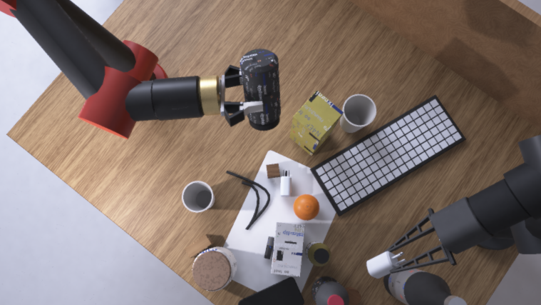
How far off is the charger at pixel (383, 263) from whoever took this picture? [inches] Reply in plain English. The distance from the camera to the charger at pixel (383, 263) is 26.6 in.
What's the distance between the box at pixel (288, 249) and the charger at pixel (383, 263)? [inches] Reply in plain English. A string stretched from the box at pixel (288, 249) to the charger at pixel (383, 263) would measure 7.9 in.
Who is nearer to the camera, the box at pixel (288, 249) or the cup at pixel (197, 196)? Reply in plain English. Between the box at pixel (288, 249) and the cup at pixel (197, 196), the one more in the foreground is the box.
